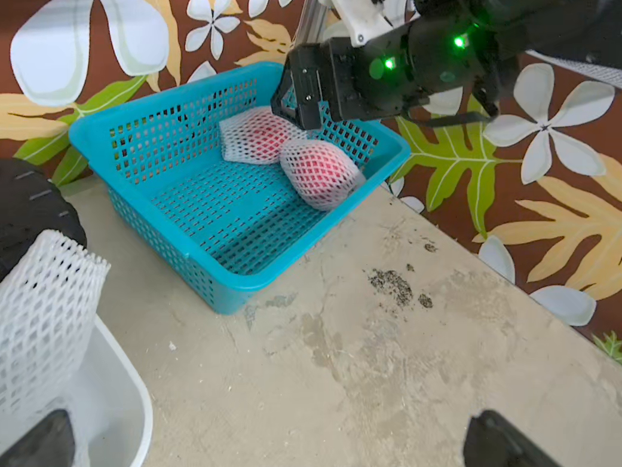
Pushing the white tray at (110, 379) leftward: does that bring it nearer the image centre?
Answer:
no
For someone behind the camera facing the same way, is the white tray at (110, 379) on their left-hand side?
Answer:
yes
